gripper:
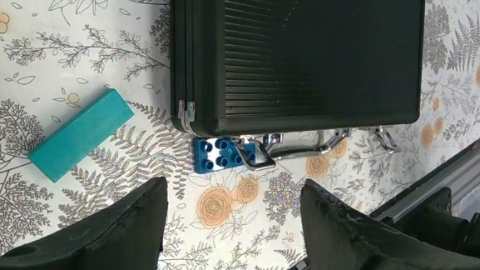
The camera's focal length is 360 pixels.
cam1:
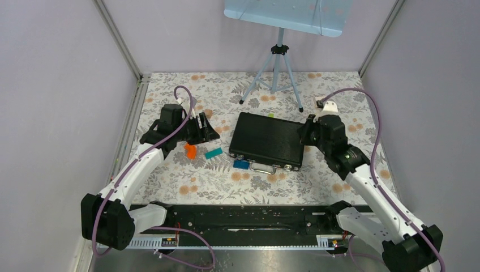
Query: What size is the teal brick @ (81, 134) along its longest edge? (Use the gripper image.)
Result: about 7.4cm
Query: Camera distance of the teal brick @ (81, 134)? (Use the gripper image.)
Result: about 25.3cm
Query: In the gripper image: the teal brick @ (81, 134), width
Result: about 2.6cm
